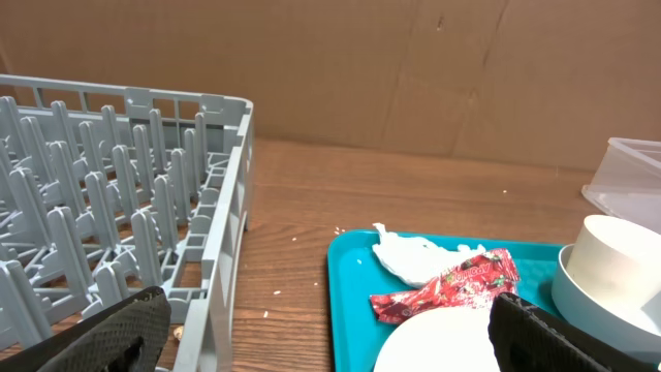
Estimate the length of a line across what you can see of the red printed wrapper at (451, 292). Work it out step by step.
Real size: about 13.3 cm
Endpoints: (380, 320), (515, 268)
Apparent size = sqrt((515 - 380)^2 + (320 - 268)^2) = 145 px
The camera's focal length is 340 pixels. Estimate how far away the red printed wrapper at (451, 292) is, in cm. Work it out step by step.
Distance from the camera = focal length * real size / apparent size = 340 * 13.3 / 145 = 31.2 cm
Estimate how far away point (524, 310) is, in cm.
8.0
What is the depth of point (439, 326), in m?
0.279
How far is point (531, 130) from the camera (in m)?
0.646
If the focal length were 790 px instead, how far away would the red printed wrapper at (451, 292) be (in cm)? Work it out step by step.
Distance from the camera = focal length * real size / apparent size = 790 * 13.3 / 145 = 72.5 cm
